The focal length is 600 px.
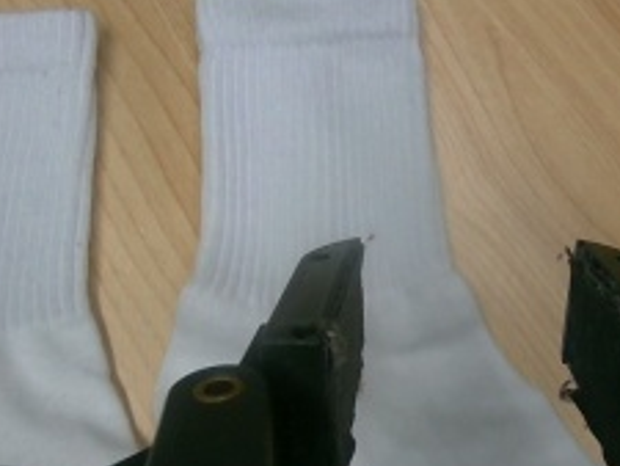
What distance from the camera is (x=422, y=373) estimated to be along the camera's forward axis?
0.537 feet

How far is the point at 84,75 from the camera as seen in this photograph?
0.197 meters

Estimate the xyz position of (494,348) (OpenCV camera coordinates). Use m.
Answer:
(0.053, 0.033, 0.164)

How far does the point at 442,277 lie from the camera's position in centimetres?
17.3

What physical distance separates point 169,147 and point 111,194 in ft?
0.071

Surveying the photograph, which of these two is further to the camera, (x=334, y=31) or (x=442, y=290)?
(x=334, y=31)

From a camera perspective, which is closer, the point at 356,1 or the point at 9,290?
the point at 9,290

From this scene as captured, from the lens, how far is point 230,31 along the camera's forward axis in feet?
0.672

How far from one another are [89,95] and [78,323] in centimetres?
7.0

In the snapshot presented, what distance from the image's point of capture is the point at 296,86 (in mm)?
197

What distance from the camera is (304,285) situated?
89mm

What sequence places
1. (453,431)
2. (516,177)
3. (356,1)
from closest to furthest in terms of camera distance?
1. (453,431)
2. (516,177)
3. (356,1)

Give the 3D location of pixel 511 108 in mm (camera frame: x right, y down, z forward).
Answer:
(66, -41, 190)

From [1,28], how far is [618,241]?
20.1 cm

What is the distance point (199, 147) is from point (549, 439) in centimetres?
13.4

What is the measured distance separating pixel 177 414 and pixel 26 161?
144mm

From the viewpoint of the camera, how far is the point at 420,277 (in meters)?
0.173

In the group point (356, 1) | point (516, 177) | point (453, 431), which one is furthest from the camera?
point (356, 1)

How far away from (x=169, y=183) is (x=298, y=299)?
112 millimetres

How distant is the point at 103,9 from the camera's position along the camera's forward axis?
0.211 m

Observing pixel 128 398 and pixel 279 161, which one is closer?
pixel 128 398

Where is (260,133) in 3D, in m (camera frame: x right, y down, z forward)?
(-0.014, -0.031, 0.192)

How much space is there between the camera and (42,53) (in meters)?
0.200
